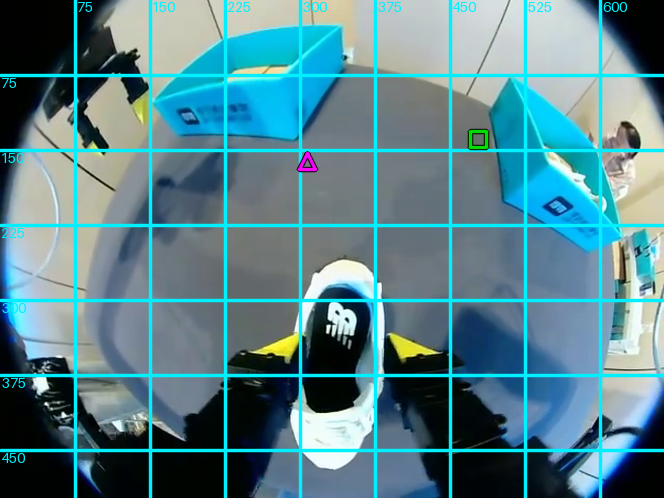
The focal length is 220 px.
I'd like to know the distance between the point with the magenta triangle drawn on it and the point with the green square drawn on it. 37.2 cm
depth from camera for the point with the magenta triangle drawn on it 34.5 cm
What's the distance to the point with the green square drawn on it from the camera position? 36.8 cm
